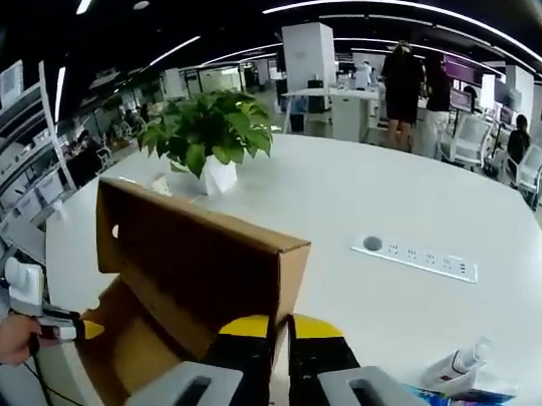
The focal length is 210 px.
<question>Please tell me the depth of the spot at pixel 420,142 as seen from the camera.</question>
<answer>2.14 m</answer>
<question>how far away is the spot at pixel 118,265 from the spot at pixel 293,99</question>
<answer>4.20 m</answer>
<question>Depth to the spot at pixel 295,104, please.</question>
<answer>3.84 m</answer>
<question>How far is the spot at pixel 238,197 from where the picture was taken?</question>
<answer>0.59 m</answer>
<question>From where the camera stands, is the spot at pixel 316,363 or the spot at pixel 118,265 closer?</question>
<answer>The spot at pixel 316,363</answer>
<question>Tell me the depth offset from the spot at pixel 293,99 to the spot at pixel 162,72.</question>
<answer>0.98 m</answer>
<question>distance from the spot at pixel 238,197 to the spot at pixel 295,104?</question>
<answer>3.83 m</answer>
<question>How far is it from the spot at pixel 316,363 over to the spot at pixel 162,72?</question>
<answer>6.95 m</answer>
